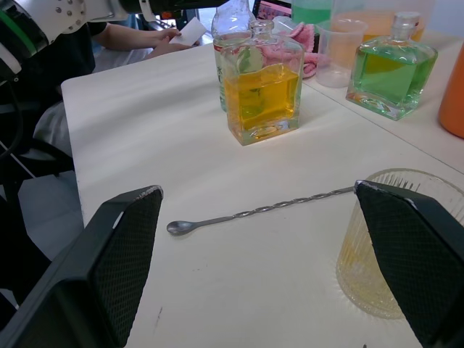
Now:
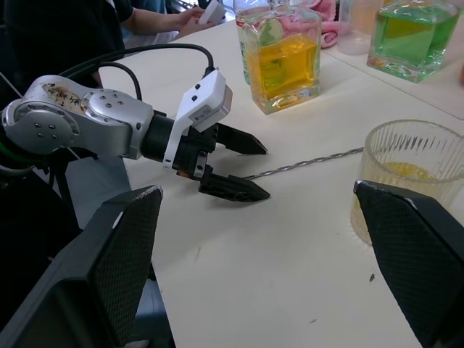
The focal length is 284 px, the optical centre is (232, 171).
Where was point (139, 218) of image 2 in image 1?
on the gripper
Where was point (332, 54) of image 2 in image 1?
[310, 85]
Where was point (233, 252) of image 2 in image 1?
[201, 314]
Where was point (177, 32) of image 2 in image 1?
[151, 50]
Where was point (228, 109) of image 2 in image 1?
moved
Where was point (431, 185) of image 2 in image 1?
hidden
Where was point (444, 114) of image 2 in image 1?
[425, 155]
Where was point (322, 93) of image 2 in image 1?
[301, 125]
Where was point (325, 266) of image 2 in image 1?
[311, 333]
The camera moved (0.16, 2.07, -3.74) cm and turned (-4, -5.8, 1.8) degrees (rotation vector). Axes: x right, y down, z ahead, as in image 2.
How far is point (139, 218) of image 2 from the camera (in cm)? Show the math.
In image 1: it moves with the camera, so can't triangulate
Depth ≈ 7.8 cm
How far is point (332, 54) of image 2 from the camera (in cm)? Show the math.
In image 1: (310, 85)
Lens distortion: small
With the camera's turn undone = (310, 85) rotated by (4, 5.8, -1.8) degrees = (341, 56)
Disparity in x = 341 - 332 = 9 px, too small to triangulate
Depth ≈ 50.4 cm
